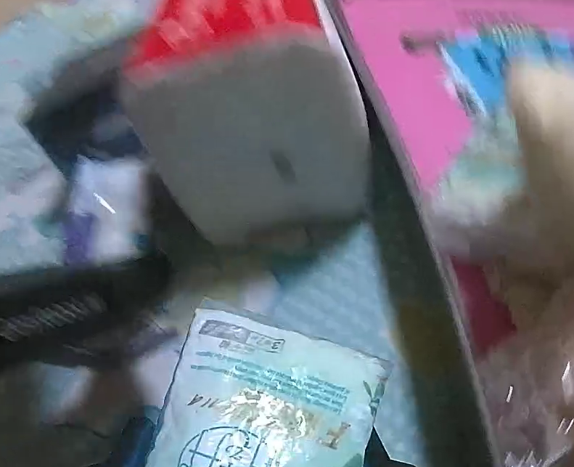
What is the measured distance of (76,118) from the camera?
0.650ft

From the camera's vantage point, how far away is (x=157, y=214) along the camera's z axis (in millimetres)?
187

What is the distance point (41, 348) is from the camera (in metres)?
0.092

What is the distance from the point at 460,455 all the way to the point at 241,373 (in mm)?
80

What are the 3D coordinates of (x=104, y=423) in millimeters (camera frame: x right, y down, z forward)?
(-72, 73, 155)

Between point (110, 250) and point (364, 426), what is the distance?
4.87 inches

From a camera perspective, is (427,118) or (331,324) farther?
(427,118)

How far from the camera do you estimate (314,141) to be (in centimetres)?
15.4

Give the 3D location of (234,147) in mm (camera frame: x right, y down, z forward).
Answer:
(-18, -30, 154)

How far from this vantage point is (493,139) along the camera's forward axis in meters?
0.161

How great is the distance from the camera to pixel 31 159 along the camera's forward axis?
287 mm

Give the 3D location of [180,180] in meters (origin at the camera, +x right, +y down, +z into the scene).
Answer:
(-0.039, -0.020, 0.164)

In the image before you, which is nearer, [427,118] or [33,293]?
[33,293]

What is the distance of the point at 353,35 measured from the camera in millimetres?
258

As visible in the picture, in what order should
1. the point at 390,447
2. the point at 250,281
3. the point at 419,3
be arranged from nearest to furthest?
the point at 390,447 → the point at 250,281 → the point at 419,3

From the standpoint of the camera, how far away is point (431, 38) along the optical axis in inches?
9.81

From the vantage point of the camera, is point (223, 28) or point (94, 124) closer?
point (223, 28)

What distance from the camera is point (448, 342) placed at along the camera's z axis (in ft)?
0.495

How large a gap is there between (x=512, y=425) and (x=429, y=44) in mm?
223

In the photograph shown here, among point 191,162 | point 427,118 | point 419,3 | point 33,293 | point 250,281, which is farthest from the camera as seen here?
point 419,3

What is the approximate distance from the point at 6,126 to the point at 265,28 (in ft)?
0.998

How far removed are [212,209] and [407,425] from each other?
10.9cm

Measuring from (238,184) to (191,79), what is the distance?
4.8 cm
